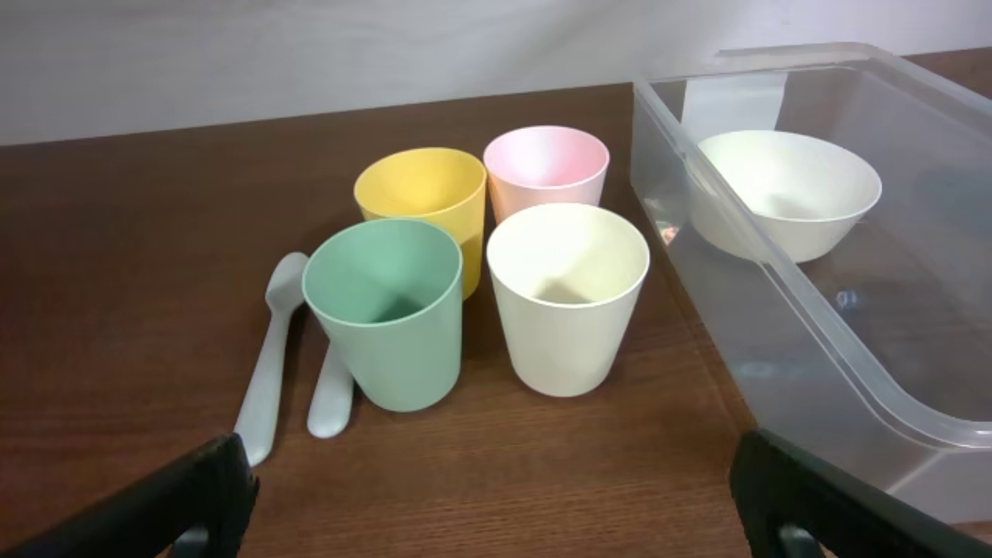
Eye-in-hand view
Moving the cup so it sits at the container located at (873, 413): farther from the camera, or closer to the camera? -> closer
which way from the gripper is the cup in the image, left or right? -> right
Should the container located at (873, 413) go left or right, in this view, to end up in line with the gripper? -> left
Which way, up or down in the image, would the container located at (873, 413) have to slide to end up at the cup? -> up
